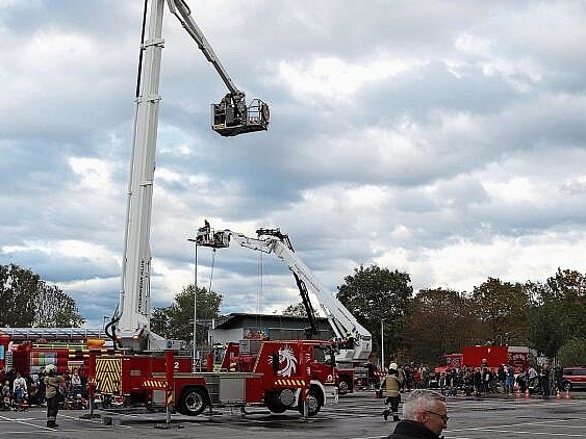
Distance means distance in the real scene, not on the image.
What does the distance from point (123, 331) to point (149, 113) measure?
6.23 m

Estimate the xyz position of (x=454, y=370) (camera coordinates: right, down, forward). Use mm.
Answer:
(9120, 8561, 46618)

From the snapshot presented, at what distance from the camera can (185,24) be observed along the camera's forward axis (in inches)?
1019

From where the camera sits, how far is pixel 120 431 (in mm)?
20350

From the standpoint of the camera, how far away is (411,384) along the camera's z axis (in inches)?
1873

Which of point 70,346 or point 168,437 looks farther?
point 70,346

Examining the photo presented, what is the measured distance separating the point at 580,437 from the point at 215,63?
51.7 feet

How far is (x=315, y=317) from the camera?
4786 centimetres

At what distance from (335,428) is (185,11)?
13.2 m

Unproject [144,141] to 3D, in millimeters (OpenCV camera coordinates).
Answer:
(-4250, -2213, 23651)

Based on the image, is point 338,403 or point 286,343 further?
point 338,403

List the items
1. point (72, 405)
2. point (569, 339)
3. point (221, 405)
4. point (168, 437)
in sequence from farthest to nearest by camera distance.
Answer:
point (569, 339) > point (72, 405) > point (221, 405) > point (168, 437)

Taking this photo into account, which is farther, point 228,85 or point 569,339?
point 569,339

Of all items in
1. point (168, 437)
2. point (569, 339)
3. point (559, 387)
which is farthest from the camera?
point (569, 339)

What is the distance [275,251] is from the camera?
41547 millimetres

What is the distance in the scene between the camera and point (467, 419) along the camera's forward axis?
949 inches

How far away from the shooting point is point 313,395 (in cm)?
2576

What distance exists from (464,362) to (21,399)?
27.0m

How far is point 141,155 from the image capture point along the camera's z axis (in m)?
23.6

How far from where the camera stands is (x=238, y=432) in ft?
65.9

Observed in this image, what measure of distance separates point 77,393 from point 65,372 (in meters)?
1.29

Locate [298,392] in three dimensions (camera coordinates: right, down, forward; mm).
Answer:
(158, 5255, 25010)

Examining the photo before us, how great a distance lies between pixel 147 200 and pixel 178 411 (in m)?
6.03
